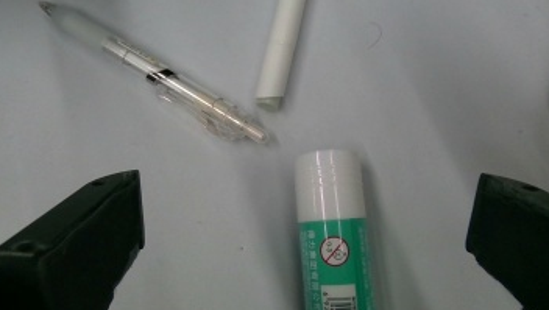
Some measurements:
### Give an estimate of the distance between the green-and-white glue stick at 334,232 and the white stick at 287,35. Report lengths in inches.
4 inches.

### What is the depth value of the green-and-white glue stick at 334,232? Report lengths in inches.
5 inches.

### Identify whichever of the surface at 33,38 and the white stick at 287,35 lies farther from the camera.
The surface at 33,38.

